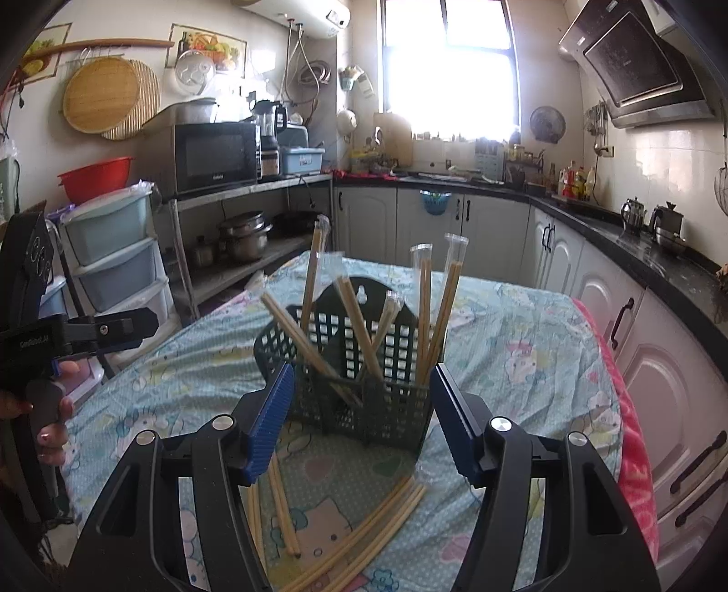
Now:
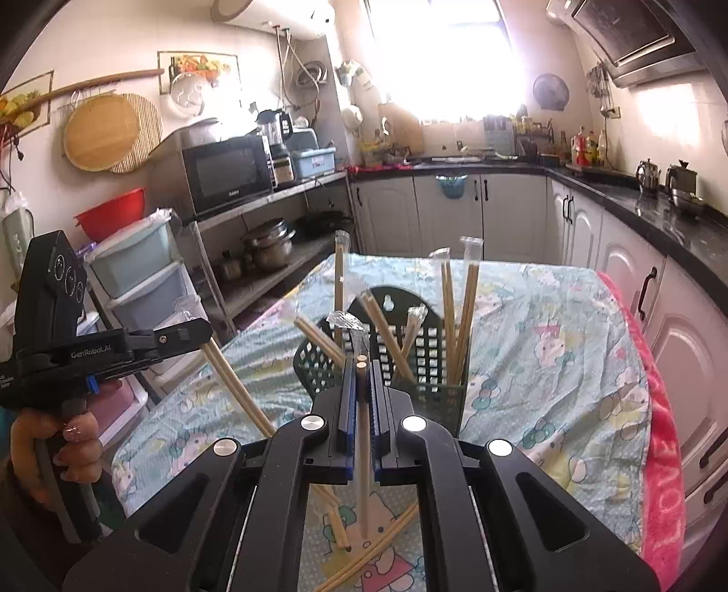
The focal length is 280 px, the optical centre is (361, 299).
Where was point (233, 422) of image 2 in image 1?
[184, 406]
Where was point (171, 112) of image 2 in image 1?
[171, 87]
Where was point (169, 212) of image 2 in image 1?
[151, 186]
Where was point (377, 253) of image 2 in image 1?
[352, 257]
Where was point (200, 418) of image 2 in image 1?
[152, 399]
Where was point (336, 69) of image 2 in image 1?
[339, 72]
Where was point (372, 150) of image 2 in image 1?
[360, 157]
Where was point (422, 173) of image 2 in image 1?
[407, 186]
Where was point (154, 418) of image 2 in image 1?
[105, 393]
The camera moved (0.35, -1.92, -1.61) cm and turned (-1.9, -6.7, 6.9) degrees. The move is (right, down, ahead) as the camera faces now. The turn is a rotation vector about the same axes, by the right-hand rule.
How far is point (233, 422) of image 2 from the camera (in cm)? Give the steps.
Match in image 1: (184, 406)
Lens distortion: too large to triangulate
Depth by eye ≈ 35.2 cm
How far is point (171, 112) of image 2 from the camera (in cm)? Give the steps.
Match in image 1: (171, 87)
Lens distortion: too large to triangulate
Depth by eye ≈ 88.7 cm
